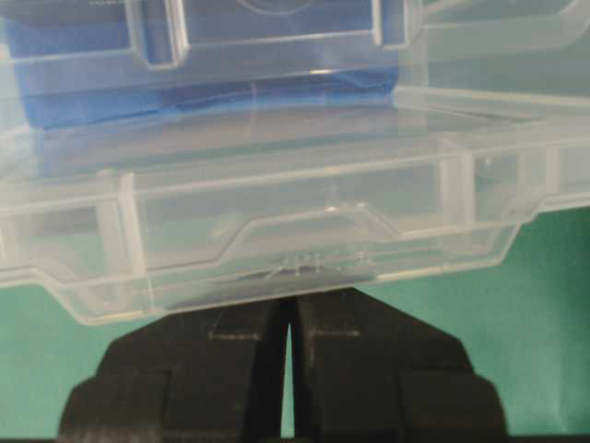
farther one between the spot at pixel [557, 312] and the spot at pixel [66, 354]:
The spot at pixel [557, 312]
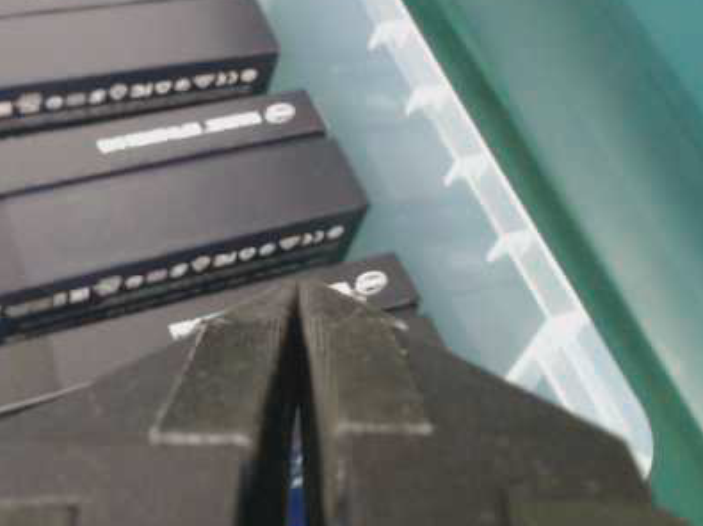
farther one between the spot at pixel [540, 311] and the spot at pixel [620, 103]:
The spot at pixel [620, 103]
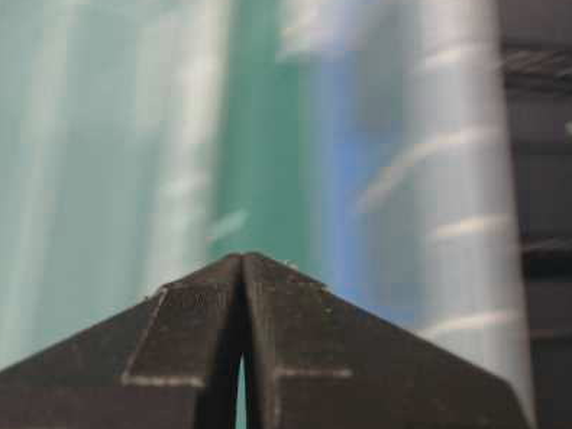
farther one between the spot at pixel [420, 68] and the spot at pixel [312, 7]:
The spot at pixel [312, 7]
